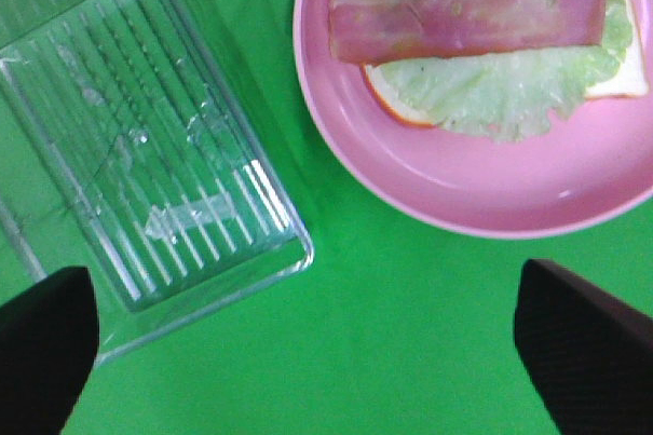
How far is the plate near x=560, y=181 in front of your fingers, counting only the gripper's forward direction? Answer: Something like 0.154 metres.
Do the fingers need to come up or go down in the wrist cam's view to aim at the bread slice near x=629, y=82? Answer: Up in the wrist-cam view.
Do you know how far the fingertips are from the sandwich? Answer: Roughly 0.178 metres.
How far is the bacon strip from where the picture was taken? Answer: Around 0.248 metres.
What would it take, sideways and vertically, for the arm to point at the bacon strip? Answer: Correction is 0.076 metres right and 0.051 metres up.
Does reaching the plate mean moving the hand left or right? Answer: From what I can see, right.
